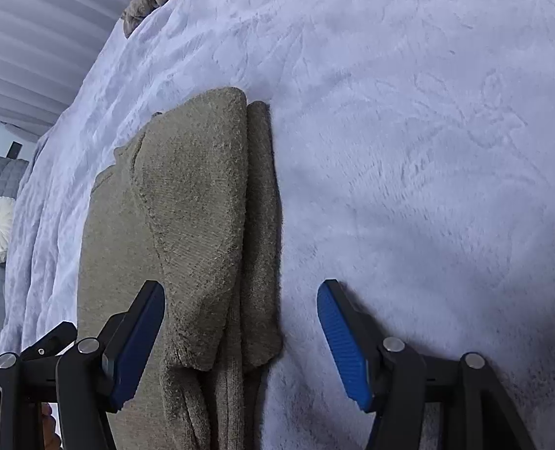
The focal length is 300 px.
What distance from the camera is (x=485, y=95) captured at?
83mm

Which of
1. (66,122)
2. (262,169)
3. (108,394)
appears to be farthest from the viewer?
(66,122)

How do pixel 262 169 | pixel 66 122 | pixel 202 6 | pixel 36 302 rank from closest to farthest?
pixel 262 169, pixel 202 6, pixel 36 302, pixel 66 122

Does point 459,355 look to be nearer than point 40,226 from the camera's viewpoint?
Yes

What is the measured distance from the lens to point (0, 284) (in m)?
0.971

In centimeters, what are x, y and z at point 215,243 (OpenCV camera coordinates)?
(-3.0, 0.9, 14.3)

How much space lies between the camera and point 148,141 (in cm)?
19.9

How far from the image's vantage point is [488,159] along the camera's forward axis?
8.1cm

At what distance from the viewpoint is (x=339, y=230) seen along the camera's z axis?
0.404ft

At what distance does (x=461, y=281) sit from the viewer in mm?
82

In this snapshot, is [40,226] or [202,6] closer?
[202,6]

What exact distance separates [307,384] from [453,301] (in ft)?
0.221

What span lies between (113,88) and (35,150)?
4.238 feet

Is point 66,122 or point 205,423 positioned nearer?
point 205,423

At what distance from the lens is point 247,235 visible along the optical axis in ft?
0.493

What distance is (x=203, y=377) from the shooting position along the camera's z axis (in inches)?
5.02

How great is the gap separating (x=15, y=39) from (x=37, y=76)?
0.334 m

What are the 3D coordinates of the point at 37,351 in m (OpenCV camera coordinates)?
(-0.186, 0.106, 0.167)

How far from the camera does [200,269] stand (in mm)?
140

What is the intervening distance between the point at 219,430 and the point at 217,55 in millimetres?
255

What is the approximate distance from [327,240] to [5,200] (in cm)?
169.2

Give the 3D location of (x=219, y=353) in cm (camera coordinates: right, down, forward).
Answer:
(-2.6, 6.0, 12.9)
